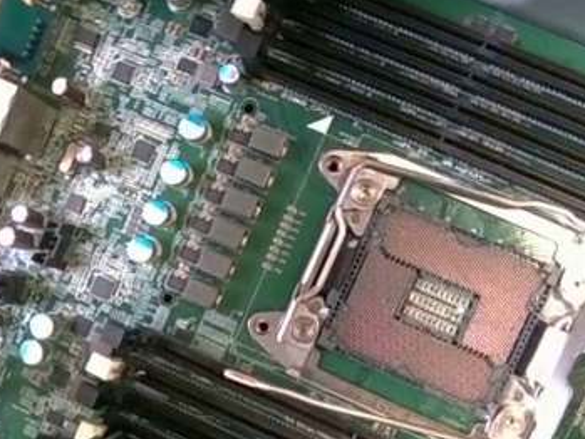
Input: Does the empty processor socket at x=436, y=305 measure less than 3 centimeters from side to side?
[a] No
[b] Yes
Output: a
